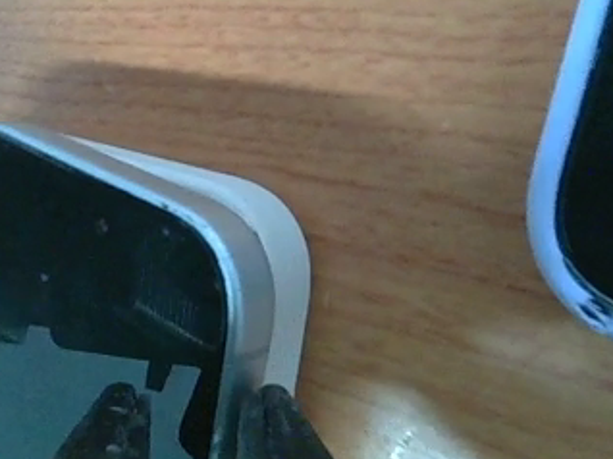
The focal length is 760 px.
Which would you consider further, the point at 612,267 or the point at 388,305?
the point at 388,305

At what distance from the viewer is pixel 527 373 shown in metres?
0.102

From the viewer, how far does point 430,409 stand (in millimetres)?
110

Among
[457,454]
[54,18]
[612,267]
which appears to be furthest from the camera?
[54,18]

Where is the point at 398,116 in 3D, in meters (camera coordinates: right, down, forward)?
(0.012, -0.016, 0.107)

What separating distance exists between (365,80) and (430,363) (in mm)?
40

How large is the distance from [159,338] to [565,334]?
0.165ft

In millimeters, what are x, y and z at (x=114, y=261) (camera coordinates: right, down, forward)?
(-26, 4, 100)

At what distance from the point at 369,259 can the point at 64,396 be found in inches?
1.90

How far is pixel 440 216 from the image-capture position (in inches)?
4.17

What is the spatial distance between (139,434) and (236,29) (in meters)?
0.067

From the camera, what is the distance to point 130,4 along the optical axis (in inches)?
5.13

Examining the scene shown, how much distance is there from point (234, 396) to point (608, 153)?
5.0 cm

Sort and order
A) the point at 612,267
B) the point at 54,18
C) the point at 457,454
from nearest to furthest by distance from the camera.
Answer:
the point at 612,267, the point at 457,454, the point at 54,18

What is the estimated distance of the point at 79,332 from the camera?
0.104m

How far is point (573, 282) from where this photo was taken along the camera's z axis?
0.286 feet

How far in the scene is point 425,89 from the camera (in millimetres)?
105

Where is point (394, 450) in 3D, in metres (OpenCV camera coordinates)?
(0.012, 0.031, 0.113)

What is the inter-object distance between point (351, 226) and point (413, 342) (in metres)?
0.018

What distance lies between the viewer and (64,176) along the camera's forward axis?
104 millimetres

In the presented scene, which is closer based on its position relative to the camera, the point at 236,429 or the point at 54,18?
the point at 236,429

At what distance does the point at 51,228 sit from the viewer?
10.6 centimetres
